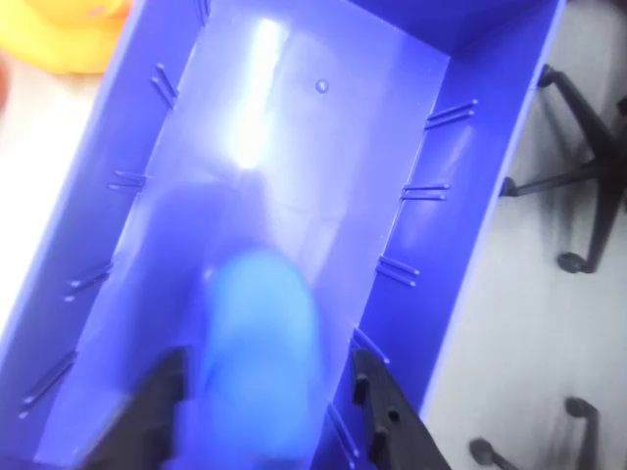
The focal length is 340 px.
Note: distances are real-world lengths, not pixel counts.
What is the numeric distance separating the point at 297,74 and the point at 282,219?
0.241ft

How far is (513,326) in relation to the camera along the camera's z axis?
1036 millimetres

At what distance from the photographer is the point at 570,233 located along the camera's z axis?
1139mm

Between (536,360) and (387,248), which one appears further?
(536,360)

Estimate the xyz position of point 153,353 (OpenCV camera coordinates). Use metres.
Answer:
(-0.060, 0.044, 0.154)

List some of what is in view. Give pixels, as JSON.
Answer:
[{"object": "box", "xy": [460, 245]}, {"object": "blurred blue duck", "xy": [256, 356]}]

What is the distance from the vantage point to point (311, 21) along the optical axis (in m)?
0.17

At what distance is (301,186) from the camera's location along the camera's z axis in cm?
17.4

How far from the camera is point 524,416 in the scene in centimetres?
100.6

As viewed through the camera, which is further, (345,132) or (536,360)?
(536,360)

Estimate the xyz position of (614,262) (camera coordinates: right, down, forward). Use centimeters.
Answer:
(114.4, 2.0, 116.7)

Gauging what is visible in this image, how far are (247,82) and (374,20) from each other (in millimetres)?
78

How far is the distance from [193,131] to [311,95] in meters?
0.06

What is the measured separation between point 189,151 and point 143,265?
2.29 inches

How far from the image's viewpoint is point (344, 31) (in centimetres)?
17.6

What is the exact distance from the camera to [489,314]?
101.9cm

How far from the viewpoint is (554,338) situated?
3.509 feet
